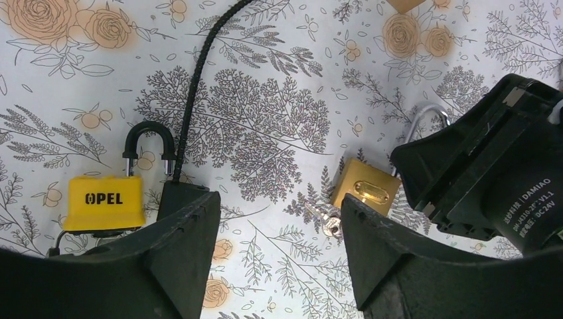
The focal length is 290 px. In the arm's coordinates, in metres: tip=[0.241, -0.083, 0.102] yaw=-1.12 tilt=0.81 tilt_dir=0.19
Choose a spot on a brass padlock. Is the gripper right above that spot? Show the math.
Brass padlock: at (366, 182)
Spot straight below the gripper: (251, 173)
Gap right in the picture ≈ 0.099 m
Gap up in the picture ≈ -0.008 m
Picture right, in the arm's axes = (cos(yaw), sin(yaw)) = (cos(-1.12), sin(-1.12)) = (0.436, -0.900)
Picture up, in the arm's axes = (-sin(yaw), cos(yaw)) = (0.900, 0.436)
Move = gap right * picture right + gap up * picture up = 0.099 * (0.436, -0.900) + (-0.008) * (0.900, 0.436) = (0.036, -0.093) m
Goal = tip + move = (0.241, -0.083) + (0.036, -0.093) = (0.277, -0.176) m
Distance to move = sqrt(0.036^2 + (-0.093)^2) = 0.100 m
Lined up (within 0.02 m)? 0.100 >= 0.02, so no
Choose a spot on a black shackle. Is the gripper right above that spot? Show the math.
Black shackle: at (145, 126)
Spot straight below the gripper: (251, 173)
Gap right in the picture ≈ -0.079 m
Gap up in the picture ≈ 0.039 m
Picture right, in the arm's axes = (cos(yaw), sin(yaw)) = (cos(-1.12), sin(-1.12)) = (0.436, -0.900)
Picture up, in the arm's axes = (-sin(yaw), cos(yaw)) = (0.900, 0.436)
Move = gap right * picture right + gap up * picture up = -0.079 * (0.436, -0.900) + 0.039 * (0.900, 0.436) = (0.001, 0.088) m
Goal = tip + move = (0.241, -0.083) + (0.001, 0.088) = (0.242, 0.005) m
Distance to move = sqrt(0.001^2 + 0.088^2) = 0.088 m
Lined up (within 0.02 m)? 0.088 >= 0.02, so no
